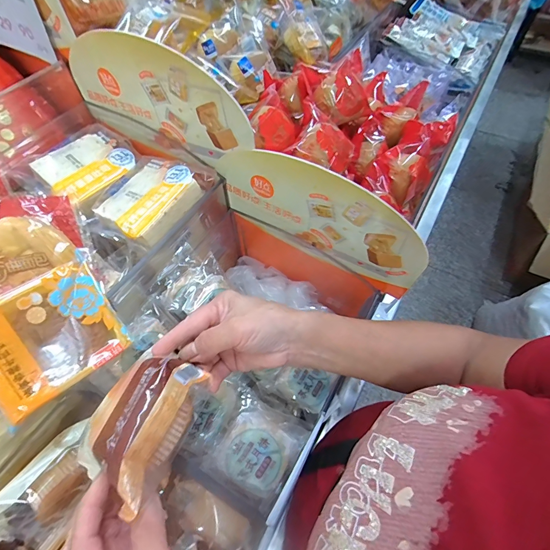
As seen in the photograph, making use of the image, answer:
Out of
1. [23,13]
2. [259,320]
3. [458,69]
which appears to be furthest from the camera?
[458,69]

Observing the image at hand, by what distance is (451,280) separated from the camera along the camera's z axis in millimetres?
1500

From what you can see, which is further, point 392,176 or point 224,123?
point 392,176

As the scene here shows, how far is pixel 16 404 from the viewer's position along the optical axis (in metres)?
0.271

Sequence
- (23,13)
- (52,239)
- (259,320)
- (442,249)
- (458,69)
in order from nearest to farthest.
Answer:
(259,320) → (52,239) → (23,13) → (458,69) → (442,249)

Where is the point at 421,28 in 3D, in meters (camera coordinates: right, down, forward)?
(0.342, -0.575, 0.781)

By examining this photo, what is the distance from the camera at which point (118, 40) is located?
0.370 m

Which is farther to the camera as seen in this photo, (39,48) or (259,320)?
(39,48)

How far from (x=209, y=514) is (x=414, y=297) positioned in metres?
1.277

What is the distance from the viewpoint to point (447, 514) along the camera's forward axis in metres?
0.196

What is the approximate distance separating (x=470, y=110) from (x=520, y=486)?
88.9 centimetres

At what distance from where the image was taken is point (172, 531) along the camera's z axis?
40.4cm

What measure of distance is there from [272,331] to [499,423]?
0.171 m

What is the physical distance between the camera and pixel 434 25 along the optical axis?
790mm

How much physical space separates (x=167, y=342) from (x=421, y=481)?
0.722 feet

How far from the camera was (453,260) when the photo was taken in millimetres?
1549

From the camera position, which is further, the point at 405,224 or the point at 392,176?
the point at 392,176

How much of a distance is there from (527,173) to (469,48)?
1362 mm

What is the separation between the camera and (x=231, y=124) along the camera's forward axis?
0.379 meters

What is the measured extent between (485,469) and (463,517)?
0.097 feet

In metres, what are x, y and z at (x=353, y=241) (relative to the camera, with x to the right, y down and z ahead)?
(0.098, -0.043, 0.420)

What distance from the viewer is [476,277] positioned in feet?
4.888

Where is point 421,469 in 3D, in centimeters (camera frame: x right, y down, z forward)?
(9.6, 12.8, 22.3)
